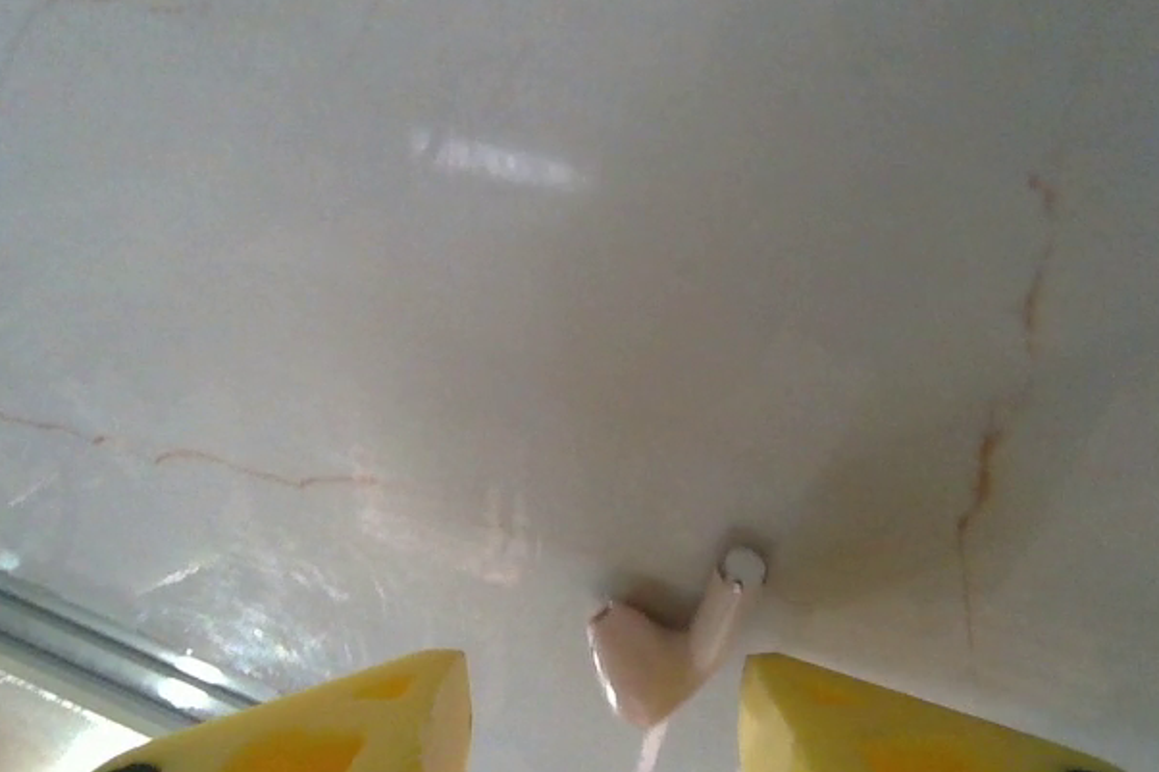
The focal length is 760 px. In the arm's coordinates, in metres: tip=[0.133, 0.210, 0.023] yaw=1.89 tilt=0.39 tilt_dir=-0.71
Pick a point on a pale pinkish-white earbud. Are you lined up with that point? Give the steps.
Pale pinkish-white earbud: pixel (651, 665)
Going straight down, the gripper lands at: (631, 622)
Gap right in the image ≈ 0.003 m
Gap up in the image ≈ -0.006 m
Image right, in the arm's axes = (cos(yaw), sin(yaw)) = (cos(1.89), sin(1.89)) = (-0.314, 0.949)
Image up, in the arm's axes = (-sin(yaw), cos(yaw)) = (-0.949, -0.314)
Move = gap right · image right + gap up · image up = 0.003 · (-0.314, 0.949) + (-0.006) · (-0.949, -0.314) = (0.005, 0.005) m
Goal = tip + move = (0.133, 0.210) + (0.005, 0.005) = (0.138, 0.215) m
Distance to move = √(0.005² + 0.005²) = 0.007 m
Lined up (within 0.02 m)? 0.007 < 0.02, so yes
